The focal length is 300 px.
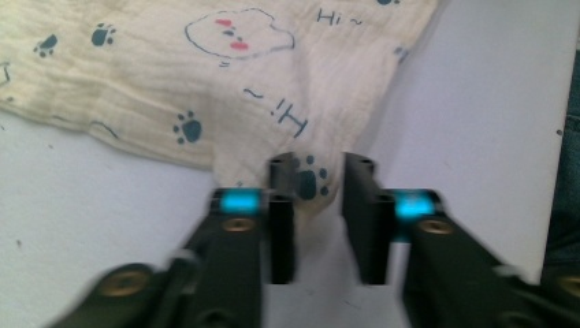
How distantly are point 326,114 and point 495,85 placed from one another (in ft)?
0.325

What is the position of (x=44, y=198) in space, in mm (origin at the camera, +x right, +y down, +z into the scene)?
(-113, 16, 136)

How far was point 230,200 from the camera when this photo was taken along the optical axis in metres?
0.080

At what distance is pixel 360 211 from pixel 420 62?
119mm

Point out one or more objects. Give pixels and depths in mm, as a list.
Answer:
- cloth (205,82): 123 mm

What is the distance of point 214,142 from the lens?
126 millimetres

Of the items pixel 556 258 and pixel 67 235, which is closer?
pixel 67 235

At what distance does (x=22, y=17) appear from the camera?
0.177 metres

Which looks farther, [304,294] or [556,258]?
[556,258]

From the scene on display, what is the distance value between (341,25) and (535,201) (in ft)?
0.430

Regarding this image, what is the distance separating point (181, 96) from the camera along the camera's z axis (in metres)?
0.129

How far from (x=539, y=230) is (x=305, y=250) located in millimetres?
100

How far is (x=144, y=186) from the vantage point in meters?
0.137

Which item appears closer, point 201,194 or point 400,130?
point 201,194

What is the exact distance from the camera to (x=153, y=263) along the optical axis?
121 mm

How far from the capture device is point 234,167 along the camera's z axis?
0.120 metres

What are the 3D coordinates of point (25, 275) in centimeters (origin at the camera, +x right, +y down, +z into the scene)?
(-10.9, 4.6, 12.2)

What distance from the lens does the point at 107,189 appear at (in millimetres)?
137
